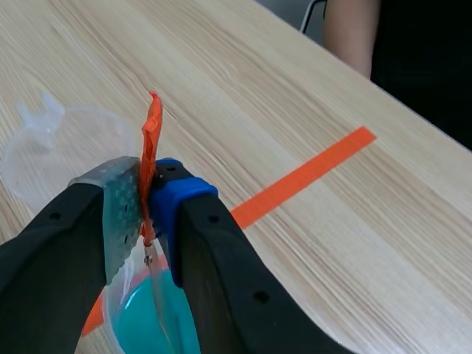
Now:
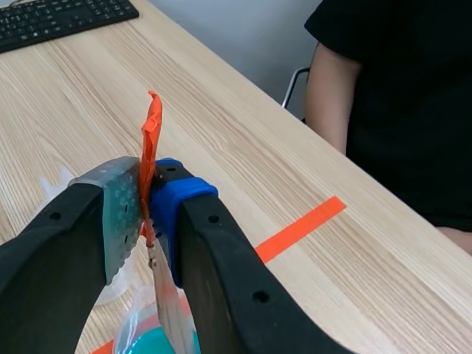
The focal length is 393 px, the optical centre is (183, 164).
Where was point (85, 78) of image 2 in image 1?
[75, 7]
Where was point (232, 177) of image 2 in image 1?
[244, 108]
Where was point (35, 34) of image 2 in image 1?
out of view
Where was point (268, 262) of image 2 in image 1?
[287, 201]
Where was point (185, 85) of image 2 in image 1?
[188, 11]
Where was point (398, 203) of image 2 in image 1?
[437, 133]
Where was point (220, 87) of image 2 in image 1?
[228, 12]
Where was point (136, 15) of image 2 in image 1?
out of view
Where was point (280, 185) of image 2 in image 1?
[299, 116]
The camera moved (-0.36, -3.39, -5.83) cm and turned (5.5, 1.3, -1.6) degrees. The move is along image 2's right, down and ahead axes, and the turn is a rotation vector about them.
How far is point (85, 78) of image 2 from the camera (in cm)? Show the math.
In image 1: (75, 7)
Lens distortion: small
Without the rotation = (75, 7) rotated by (-5.5, -1.3, 1.6) degrees = (73, 45)
Shift in y = 45 - 78 = -33 px
Pixels from centre = 45 - 164 = -119 px
Depth = (focal length · move down - pixels from centre · move ahead) / shift = (393 · (-3.39) - (-119) · (-5.83)) / (-33) = (-1332.27 - 693.77) / (-33) = -2026.04 / (-33) = 61.4 cm
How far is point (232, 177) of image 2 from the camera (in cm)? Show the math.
In image 1: (244, 108)
Lens distortion: small
Without the rotation = (244, 108) rotated by (-5.5, -1.3, 1.6) degrees = (235, 148)
Shift in y = 148 - 177 = -29 px
Pixels from centre = 148 - 164 = -16 px
Depth = (focal length · move down - pixels from centre · move ahead) / shift = (393 · (-3.39) - (-16) · (-5.83)) / (-29) = (-1332.27 - 93.28) / (-29) = -1425.55 / (-29) = 49.2 cm
